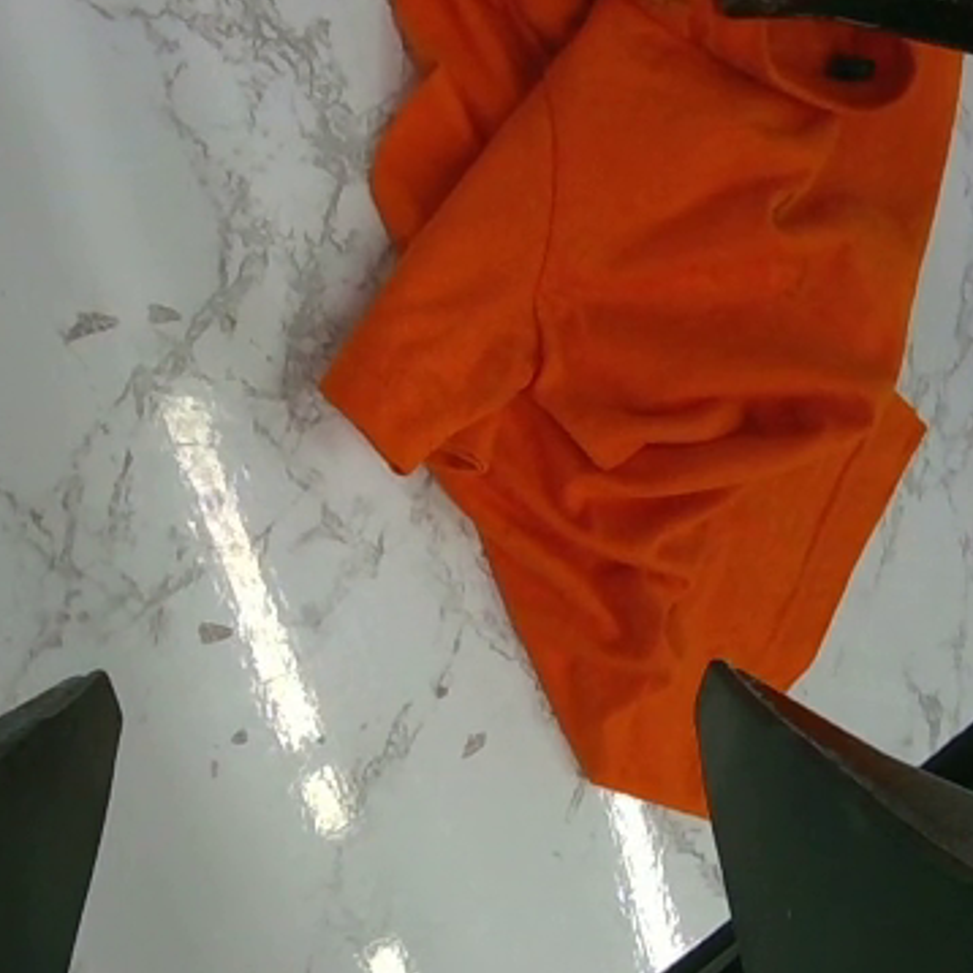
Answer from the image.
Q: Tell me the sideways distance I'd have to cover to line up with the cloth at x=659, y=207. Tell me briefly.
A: 8.1 cm to the right.
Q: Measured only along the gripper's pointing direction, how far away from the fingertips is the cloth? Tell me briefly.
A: About 22.1 cm, forward only.
